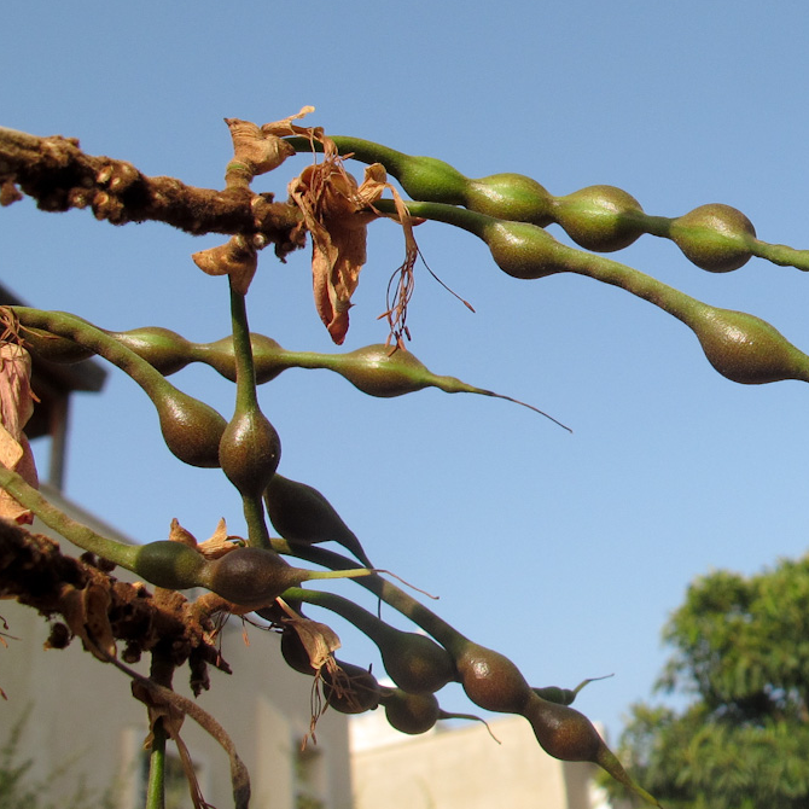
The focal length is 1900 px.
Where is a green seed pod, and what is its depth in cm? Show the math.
Pixel: (746, 348)
Opposite edges: (691, 320), (807, 377)
Apparent span = sqrt((807 - 691)**2 + (377 - 320)**2) = 129 px
Actual span ~ 2.4 cm
Depth = focal length * actual span / apparent span = 1900 * 2.4 / 129 = 35.3 cm
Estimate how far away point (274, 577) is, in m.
0.312
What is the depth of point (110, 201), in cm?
31.8
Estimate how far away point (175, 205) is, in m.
0.327
